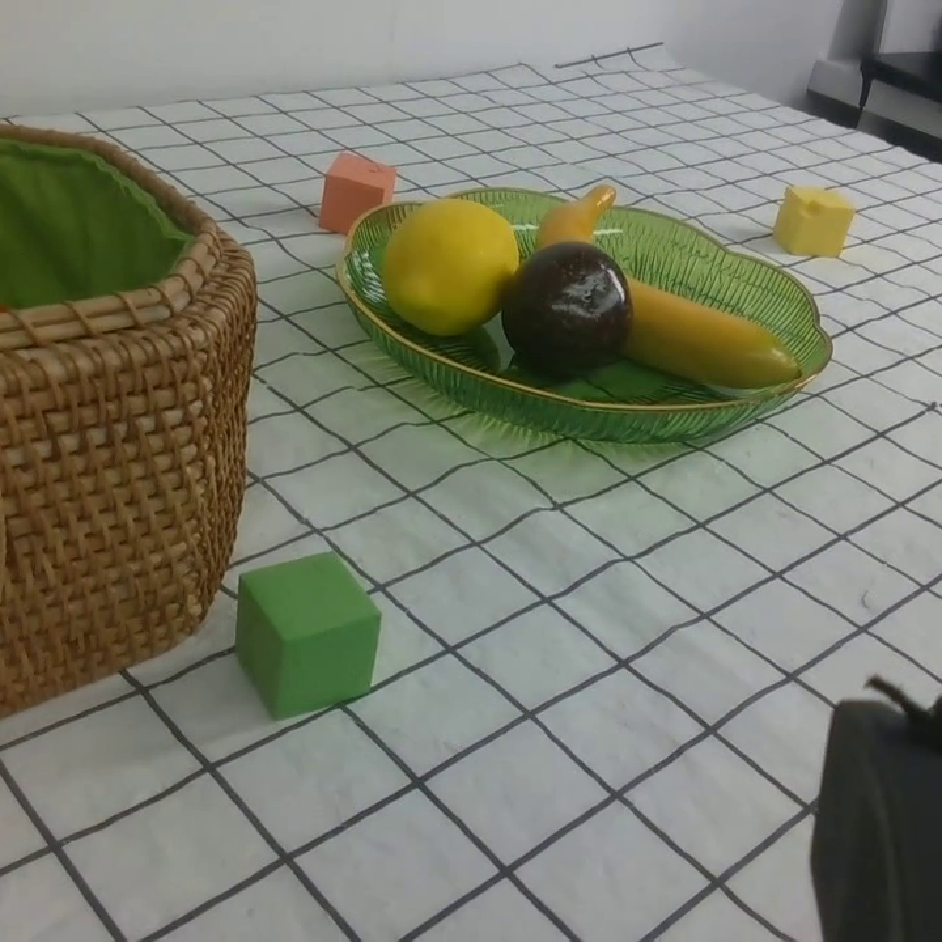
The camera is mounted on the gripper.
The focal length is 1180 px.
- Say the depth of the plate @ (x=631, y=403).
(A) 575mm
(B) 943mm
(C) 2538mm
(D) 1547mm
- A
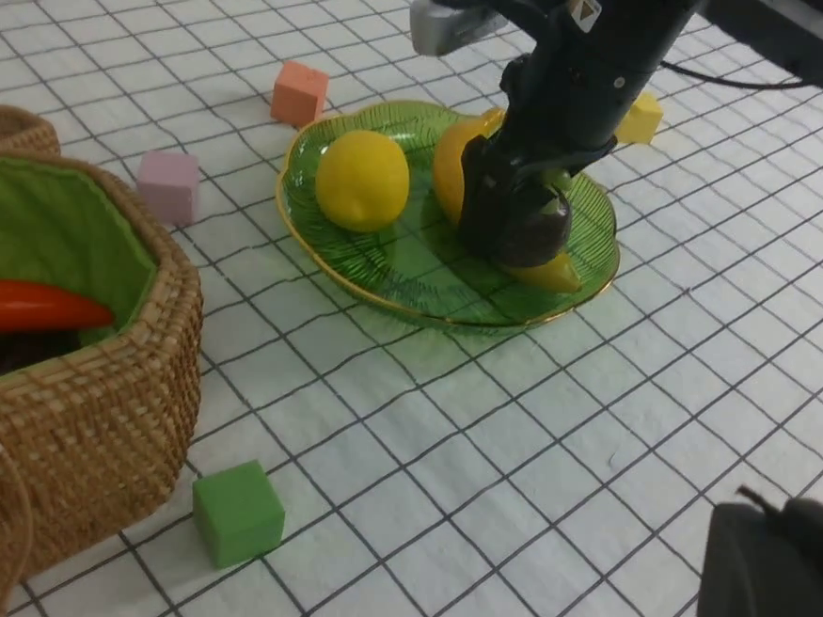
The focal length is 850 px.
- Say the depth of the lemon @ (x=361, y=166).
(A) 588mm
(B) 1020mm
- A
